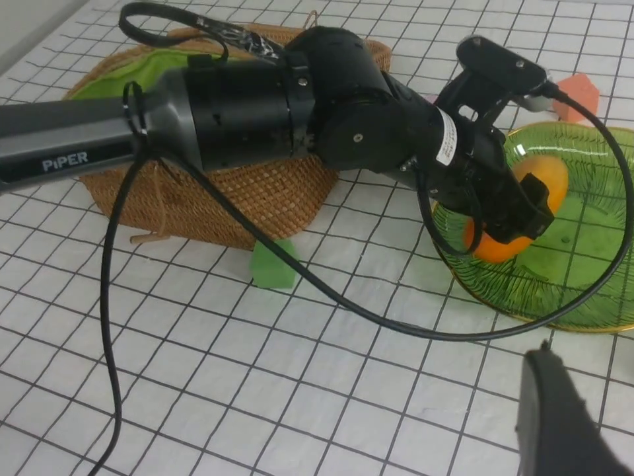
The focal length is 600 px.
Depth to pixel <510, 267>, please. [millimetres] approximately 553mm
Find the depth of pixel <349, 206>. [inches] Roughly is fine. approximately 26in
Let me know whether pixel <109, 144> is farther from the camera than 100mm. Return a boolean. true
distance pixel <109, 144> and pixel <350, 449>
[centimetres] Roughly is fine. approximately 30cm
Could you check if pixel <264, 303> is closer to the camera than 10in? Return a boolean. false
